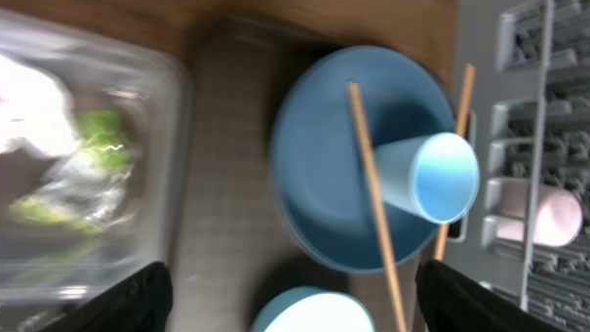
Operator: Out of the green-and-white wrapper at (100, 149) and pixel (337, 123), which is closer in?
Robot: the green-and-white wrapper at (100, 149)
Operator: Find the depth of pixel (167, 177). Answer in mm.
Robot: 261 mm
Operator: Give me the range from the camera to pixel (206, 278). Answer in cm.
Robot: 27.7 cm
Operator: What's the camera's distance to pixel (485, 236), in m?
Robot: 0.334 m
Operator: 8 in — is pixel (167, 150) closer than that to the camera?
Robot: no
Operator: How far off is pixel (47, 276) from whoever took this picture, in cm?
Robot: 23.1 cm
